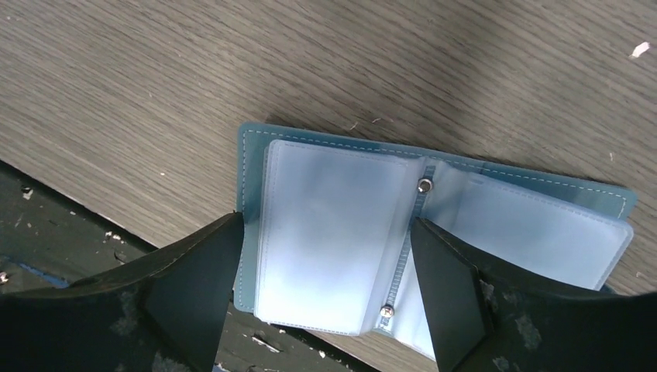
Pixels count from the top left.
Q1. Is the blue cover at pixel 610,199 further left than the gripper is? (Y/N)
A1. N.

